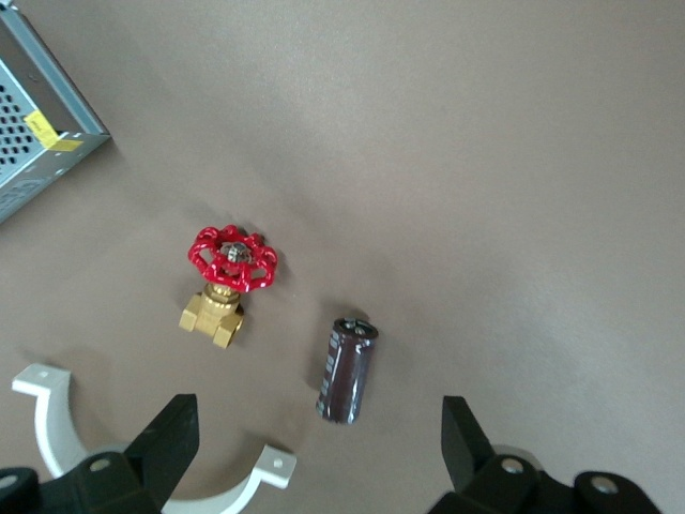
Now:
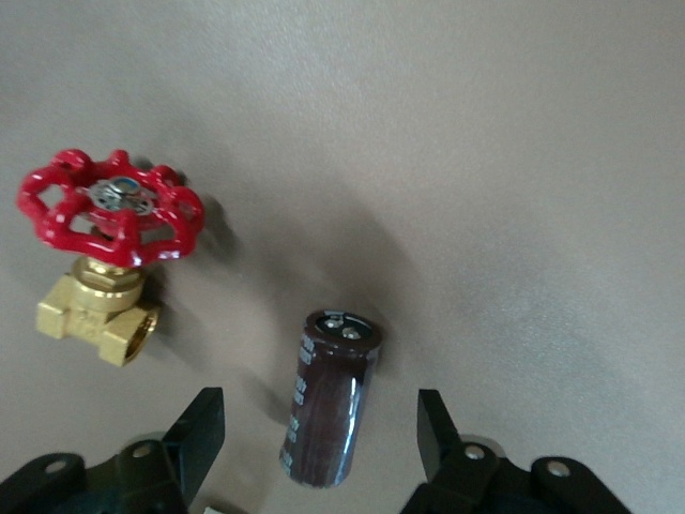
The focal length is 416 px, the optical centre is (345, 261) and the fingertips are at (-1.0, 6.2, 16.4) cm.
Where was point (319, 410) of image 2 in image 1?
[339, 375]
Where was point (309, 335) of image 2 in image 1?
[336, 331]
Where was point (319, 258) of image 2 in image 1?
[342, 285]
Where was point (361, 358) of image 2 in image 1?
[366, 345]
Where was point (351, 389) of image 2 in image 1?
[359, 363]
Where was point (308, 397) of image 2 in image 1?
[334, 368]
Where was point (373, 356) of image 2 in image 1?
[373, 344]
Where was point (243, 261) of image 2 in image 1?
[295, 286]
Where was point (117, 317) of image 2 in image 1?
[225, 319]
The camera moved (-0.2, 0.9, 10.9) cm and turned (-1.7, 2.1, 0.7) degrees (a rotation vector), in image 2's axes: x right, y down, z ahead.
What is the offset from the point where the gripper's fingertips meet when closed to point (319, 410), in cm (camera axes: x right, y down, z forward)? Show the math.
Match in image 1: (339, 375)
Lens distortion: small
Without the rotation = (339, 375) rotated by (1.7, -2.1, -0.7) degrees = (325, 362)
Disparity in y = 362 - 410 = -48 px
Pixels from centre = 362 - 261 = 101 px
Depth = (focal length * move down - pixels from centre * move ahead) / disparity = (416 * 0.9 - 101 * 10.9) / (-48) = (374.4 - 1100.9) / (-48) = -726.5 / (-48) = 15.1 cm
Right of the camera = (x - centre x) * depth / focal length = (319 - 345) * 15.1 / 416 = -0.9 cm
Down from the camera = (y - centre y) * depth / focal length = (410 - 261) * 15.1 / 416 = 5.4 cm
From the fingertips = (right, down, depth) - fingertips = (-0.9, 5.4, 15.1) - (-1.0, 6.2, 16.4) = (0.1, -0.8, -1.3) cm
Between the fingers? yes
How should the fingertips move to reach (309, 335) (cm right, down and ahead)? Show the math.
Match in image 1: (336, 331)
Lens distortion: small, but the shift is too small to rely on once the turn is undone
Depth: about 14.7 cm
Right of the camera = (x - centre x) * depth / focal length = (309 - 345) * 14.7 / 416 = -1.3 cm
Down from the camera = (y - centre y) * depth / focal length = (335 - 261) * 14.7 / 416 = 2.6 cm
From the fingertips = (right, down, depth) - fingertips = (-1.3, 2.6, 14.7) - (-1.0, 6.2, 16.4) = (-0.3, -3.6, -1.7) cm
Between the fingers? no
